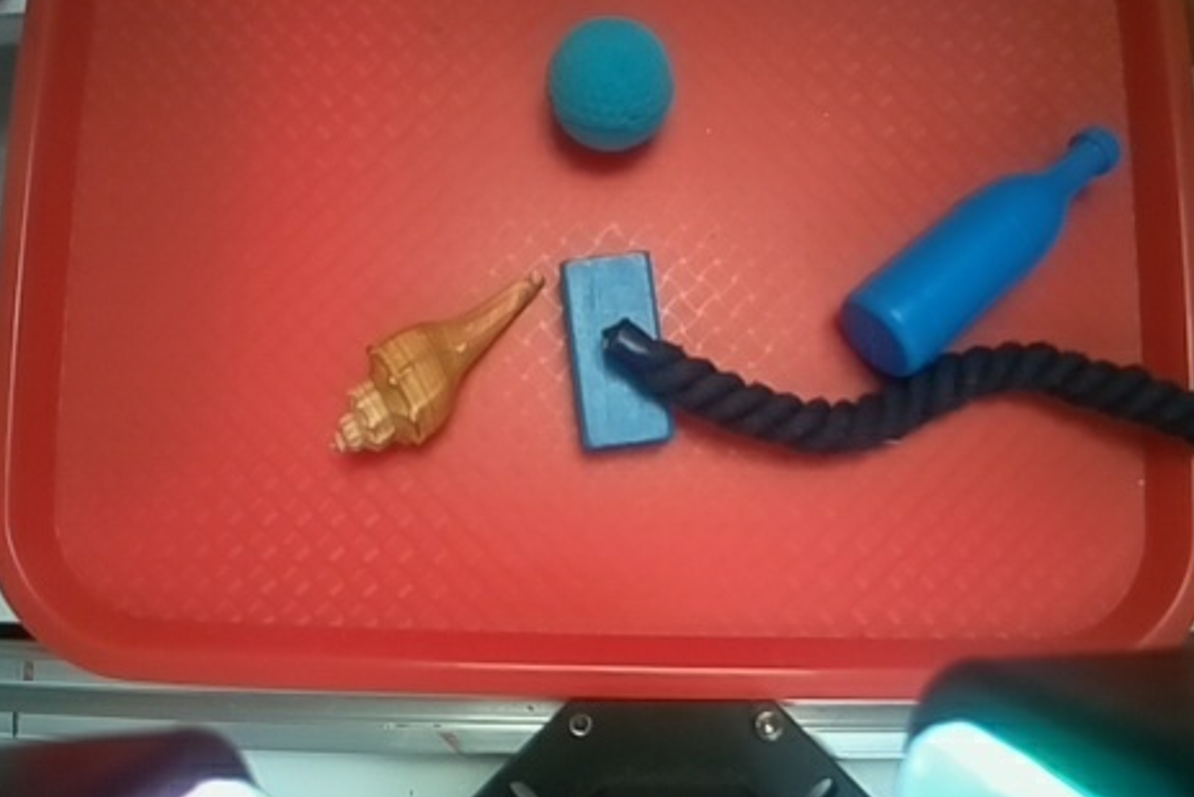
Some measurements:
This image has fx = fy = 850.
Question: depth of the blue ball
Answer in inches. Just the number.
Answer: 10.3

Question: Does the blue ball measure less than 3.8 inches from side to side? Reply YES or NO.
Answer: YES

